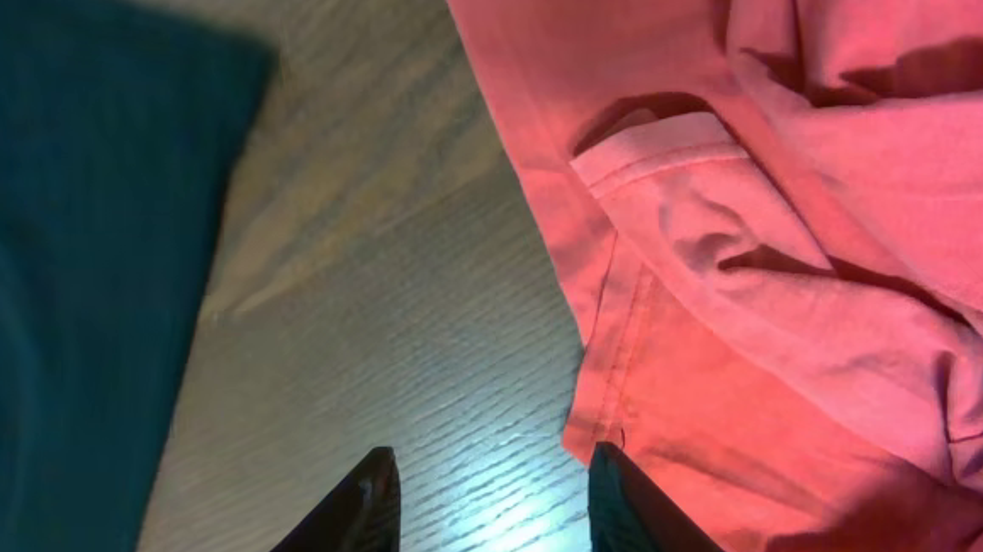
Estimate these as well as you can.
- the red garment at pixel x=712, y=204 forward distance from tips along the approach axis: 11 cm
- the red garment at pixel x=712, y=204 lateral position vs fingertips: right by 8 cm
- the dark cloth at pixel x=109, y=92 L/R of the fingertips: left
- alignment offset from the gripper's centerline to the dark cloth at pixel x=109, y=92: left by 17 cm and up by 5 cm
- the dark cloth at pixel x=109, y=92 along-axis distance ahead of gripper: 19 cm
